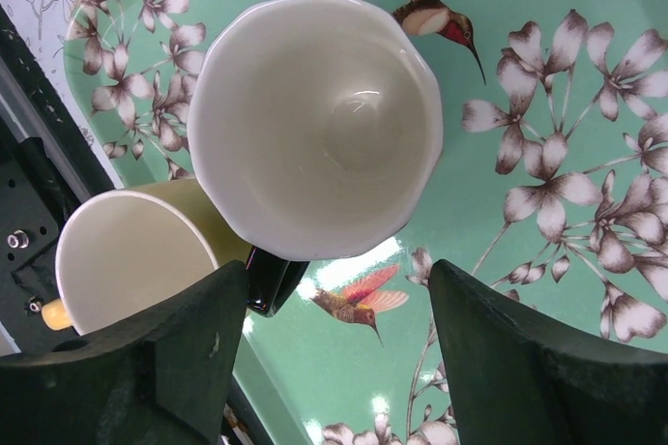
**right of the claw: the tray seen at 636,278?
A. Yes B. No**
A. Yes

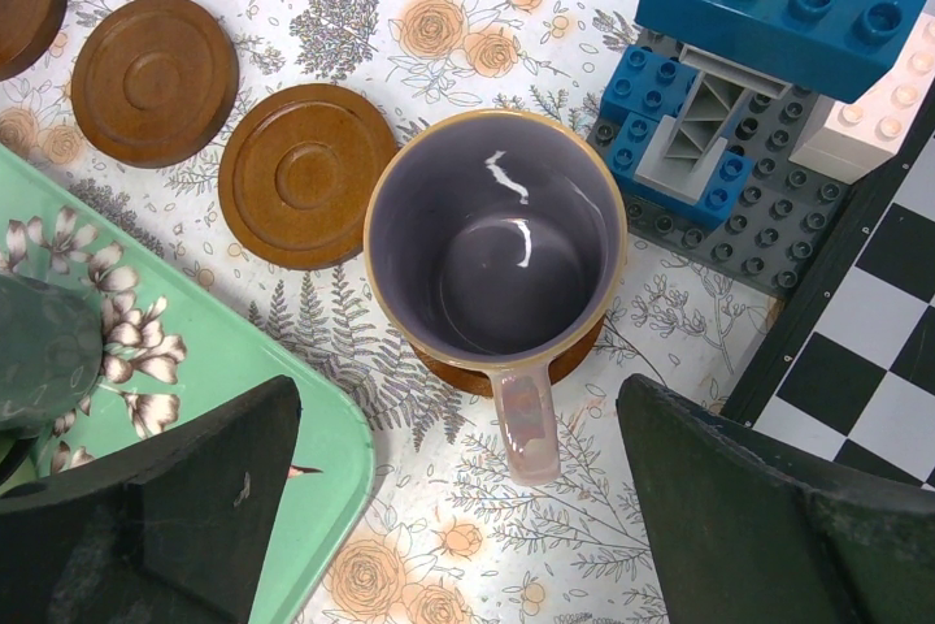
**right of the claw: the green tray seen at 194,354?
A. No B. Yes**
A. No

